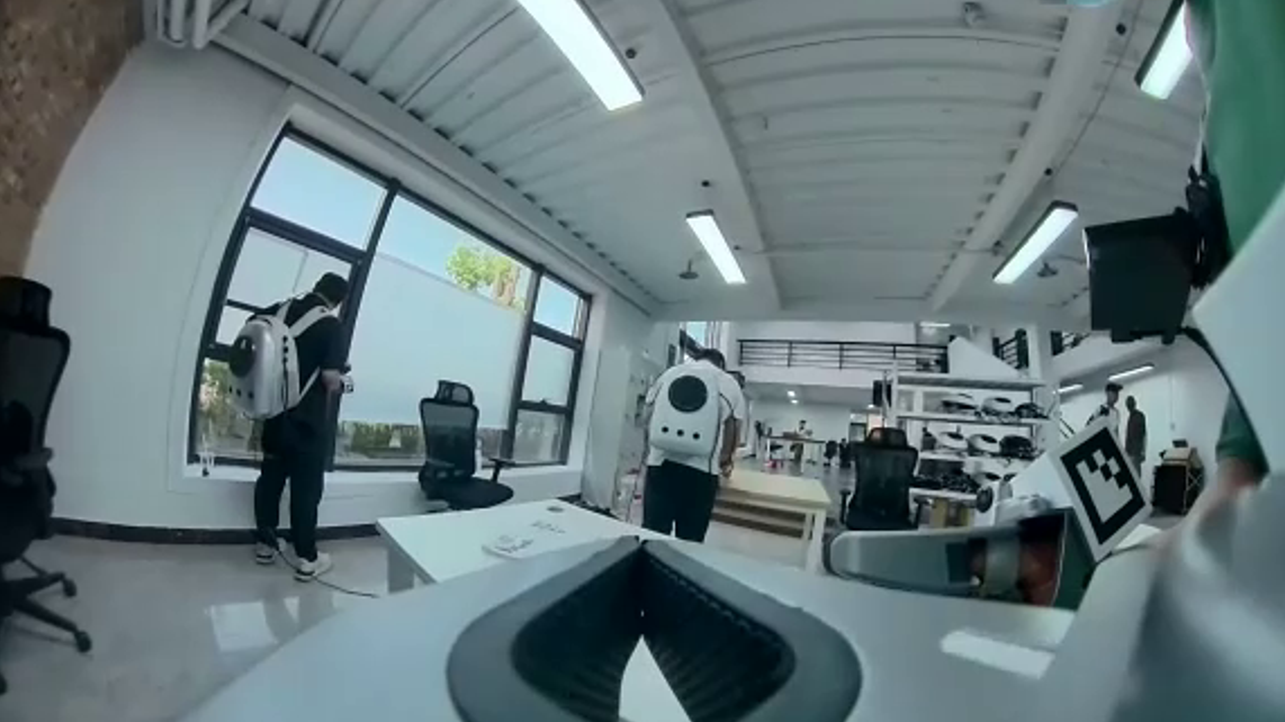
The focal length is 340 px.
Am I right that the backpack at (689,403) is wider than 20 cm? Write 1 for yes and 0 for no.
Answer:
1
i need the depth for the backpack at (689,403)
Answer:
156.7 cm
